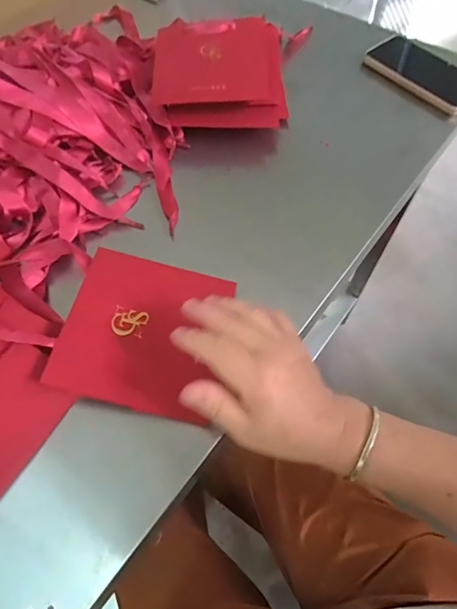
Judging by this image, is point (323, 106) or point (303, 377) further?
point (323, 106)

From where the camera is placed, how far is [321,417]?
284 millimetres

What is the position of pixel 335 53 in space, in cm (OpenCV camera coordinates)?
(15.7, -36.9, 58.8)

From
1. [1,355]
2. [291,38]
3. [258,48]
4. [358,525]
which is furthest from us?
[291,38]

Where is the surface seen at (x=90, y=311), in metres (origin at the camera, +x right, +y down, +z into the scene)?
(-0.124, 0.006, 0.358)

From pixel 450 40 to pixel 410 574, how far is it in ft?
5.79

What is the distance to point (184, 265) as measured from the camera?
71.2 centimetres

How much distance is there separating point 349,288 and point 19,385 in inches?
34.83

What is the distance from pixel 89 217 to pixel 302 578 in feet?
1.59

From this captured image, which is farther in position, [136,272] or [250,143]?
[250,143]

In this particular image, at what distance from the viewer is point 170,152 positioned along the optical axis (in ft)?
1.65

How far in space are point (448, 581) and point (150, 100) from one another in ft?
2.04

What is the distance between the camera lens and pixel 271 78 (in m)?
0.49

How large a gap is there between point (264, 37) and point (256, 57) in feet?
0.13

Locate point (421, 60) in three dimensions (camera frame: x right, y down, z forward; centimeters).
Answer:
(27.8, -35.1, 57.5)

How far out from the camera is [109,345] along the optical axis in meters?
0.35

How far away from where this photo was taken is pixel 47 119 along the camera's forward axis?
45.1 cm

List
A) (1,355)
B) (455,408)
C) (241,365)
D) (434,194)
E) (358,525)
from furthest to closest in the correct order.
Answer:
(434,194), (455,408), (358,525), (1,355), (241,365)

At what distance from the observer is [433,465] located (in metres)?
0.29

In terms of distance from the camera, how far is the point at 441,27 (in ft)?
4.79

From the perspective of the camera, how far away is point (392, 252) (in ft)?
4.24

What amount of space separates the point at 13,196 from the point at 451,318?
1.26 meters

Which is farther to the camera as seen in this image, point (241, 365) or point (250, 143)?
point (250, 143)
